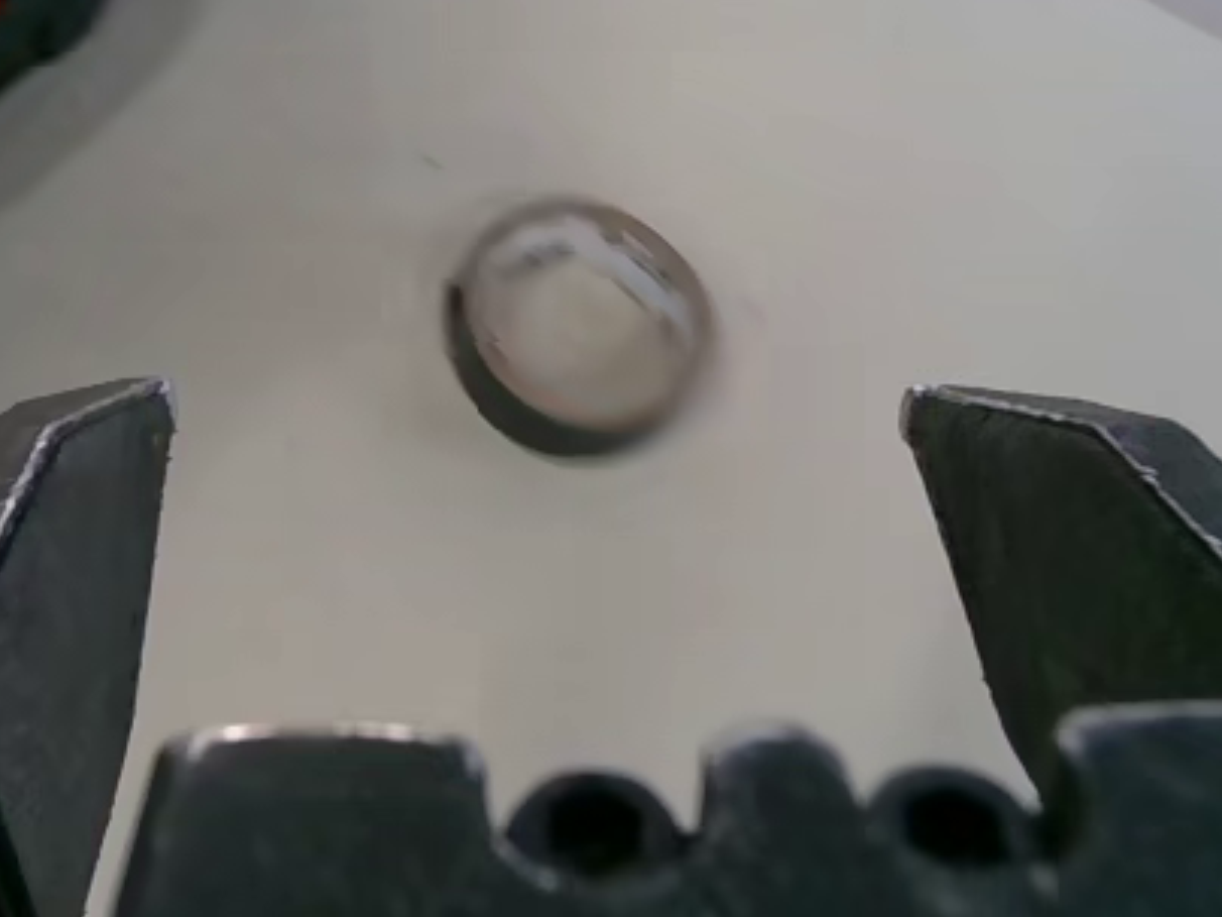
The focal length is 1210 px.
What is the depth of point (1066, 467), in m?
0.080
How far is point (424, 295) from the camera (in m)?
0.252
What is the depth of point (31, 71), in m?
0.258
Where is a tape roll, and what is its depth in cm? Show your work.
Position in the image: (603, 407)
Edges: (483, 236), (667, 420)
Span in the image = √((667 − 483)² + (420 − 236)²) = 260 px
Physical span ≈ 5.5 cm
Depth = focal length × physical span ÷ span in the image = 1210 × 5.5 ÷ 260 = 25.6 cm
